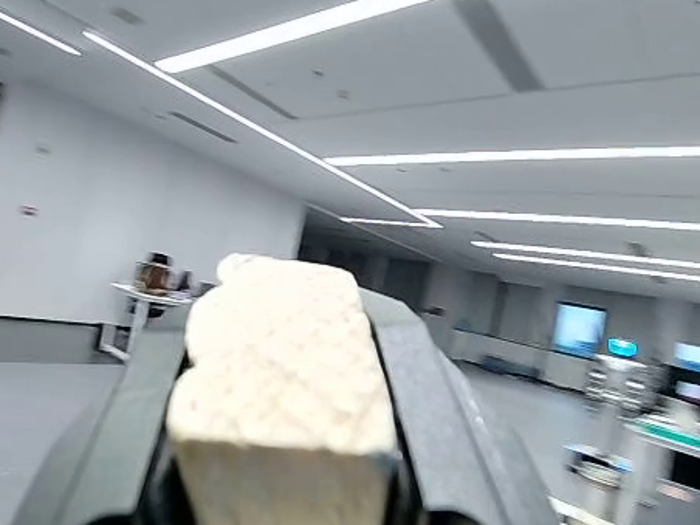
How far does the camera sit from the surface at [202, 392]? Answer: 61 mm, roughly.
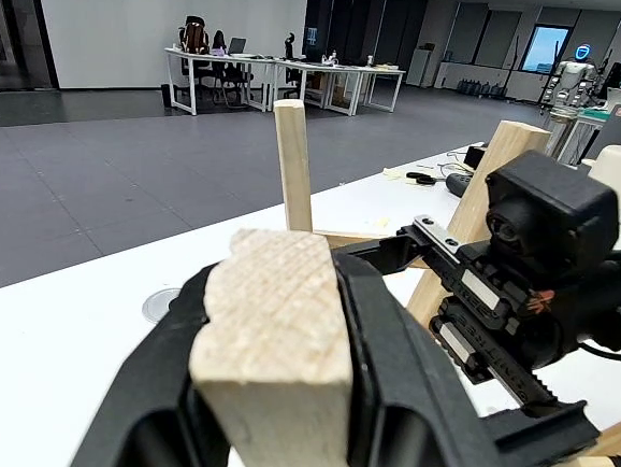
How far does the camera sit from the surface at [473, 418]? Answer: 48 mm, roughly.
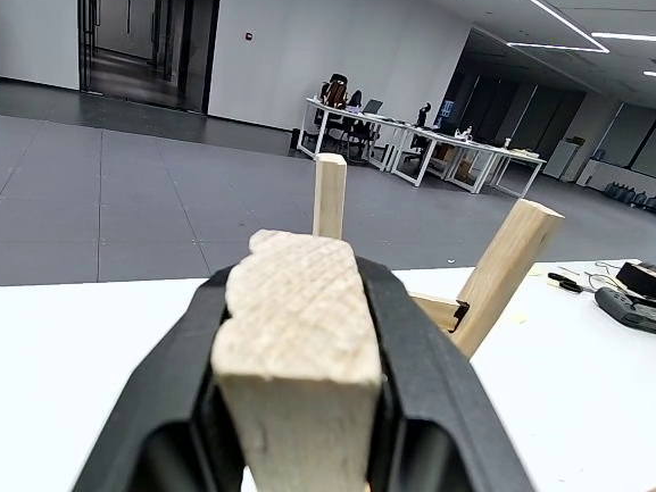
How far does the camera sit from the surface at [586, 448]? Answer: 362 mm, roughly.
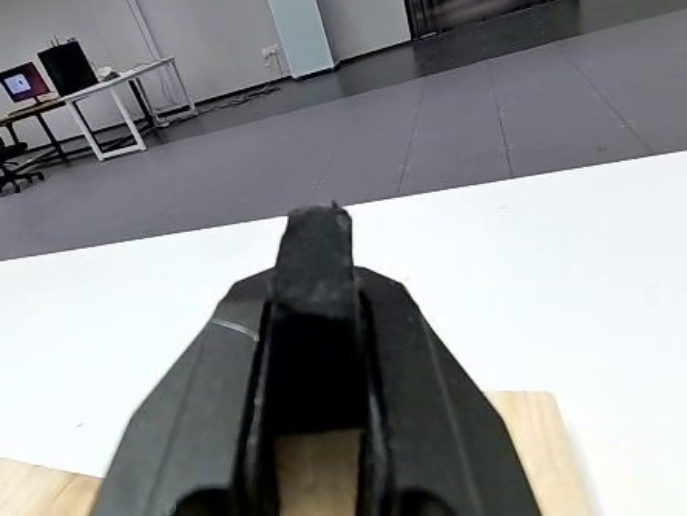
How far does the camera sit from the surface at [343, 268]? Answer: 75 mm, roughly.
